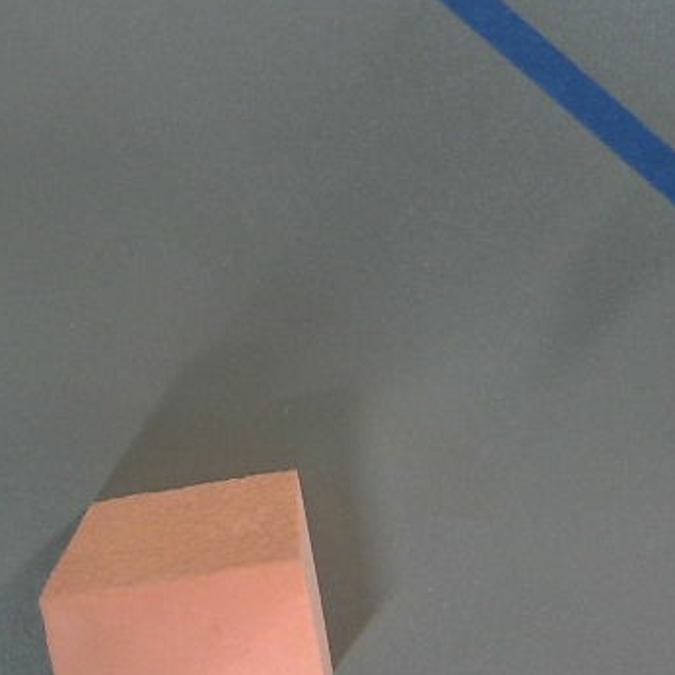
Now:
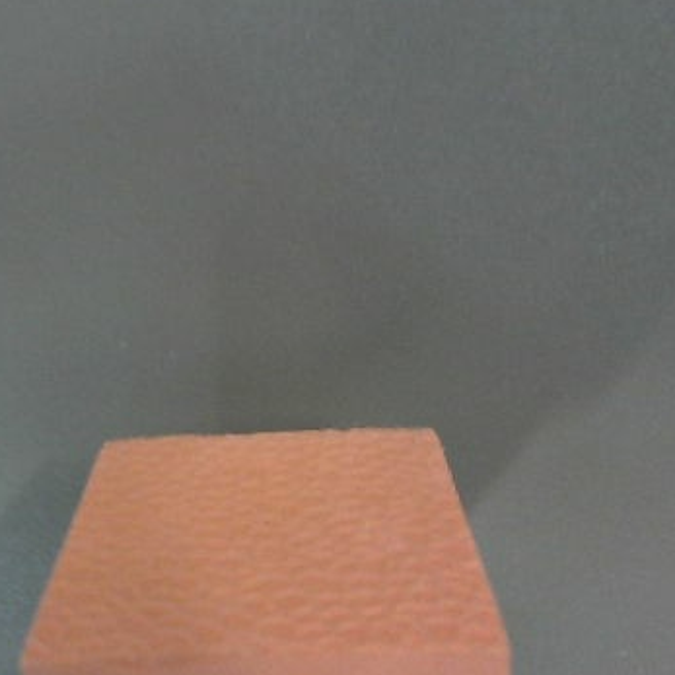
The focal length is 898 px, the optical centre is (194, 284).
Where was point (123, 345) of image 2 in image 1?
[14, 289]
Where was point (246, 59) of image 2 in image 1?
[131, 55]
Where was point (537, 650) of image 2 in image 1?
[351, 580]
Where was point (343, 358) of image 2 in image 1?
[198, 312]
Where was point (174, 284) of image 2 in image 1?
[60, 240]
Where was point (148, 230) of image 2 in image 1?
[42, 192]
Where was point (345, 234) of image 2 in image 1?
[205, 206]
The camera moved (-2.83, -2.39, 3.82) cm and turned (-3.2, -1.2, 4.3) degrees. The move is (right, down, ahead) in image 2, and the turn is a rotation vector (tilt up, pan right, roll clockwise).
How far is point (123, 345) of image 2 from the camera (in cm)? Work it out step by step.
Match in image 1: (14, 289)
Lens distortion: small
With the camera's turn undone = (14, 289) rotated by (3.2, 1.2, -4.3) degrees = (32, 252)
Disparity in y = 252 - 345 = -93 px
Pixels from centre = 252 - 284 = -32 px
Depth = (focal length * move down - pixels from centre * move ahead) / disparity = (898 * (-2.39) - (-32) * 3.82) / (-93) = (-2146.22 - (-122.24)) / (-93) = -2023.98 / (-93) = 21.8 cm
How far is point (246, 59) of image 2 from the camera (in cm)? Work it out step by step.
Match in image 1: (131, 55)
Lens distortion: small
With the camera's turn undone = (131, 55) rotated by (3.2, 1.2, -4.3) degrees = (130, 6)
Disparity in x = 130 - 246 = -116 px
Pixels from centre = 130 - 194 = -64 px
Depth = (focal length * move right - pixels from centre * move ahead) / disparity = (898 * (-2.83) - (-64) * 3.82) / (-116) = (-2541.34 - (-244.48)) / (-116) = -2296.86 / (-116) = 19.8 cm
